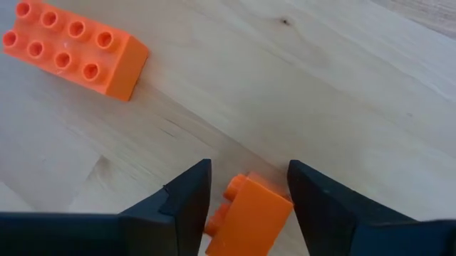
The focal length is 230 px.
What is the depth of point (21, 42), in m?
0.105
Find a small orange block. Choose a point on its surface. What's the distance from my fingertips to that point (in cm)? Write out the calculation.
Where the fingertips would meet: pixel (251, 170), depth ≈ 11.0 cm
Small orange block: pixel (249, 214), depth ≈ 8.3 cm
Ahead = object depth - fingertip depth = 8.3 - 11.0 = -2.7 cm
Right of the fingertips ≈ -0.3 cm
Down from the fingertips ≈ 1.1 cm
Distance = sqrt(ahead^2 + right^2 + down^2) = sqrt((-2.7)^2 + (-0.3)^2 + 1.1^2) = 2.9 cm
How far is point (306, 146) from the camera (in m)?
0.106
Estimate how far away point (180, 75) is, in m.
0.116
